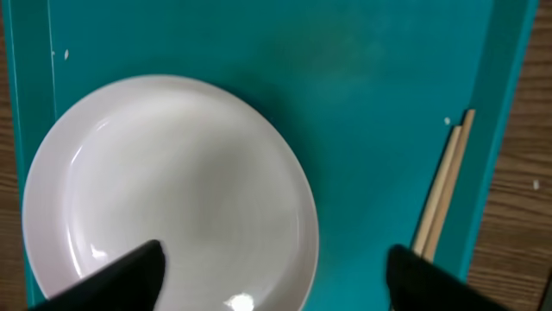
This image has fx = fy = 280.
| axial distance tip to the plate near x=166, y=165 | 9 centimetres |
| left or right from the jaws to the plate | left |
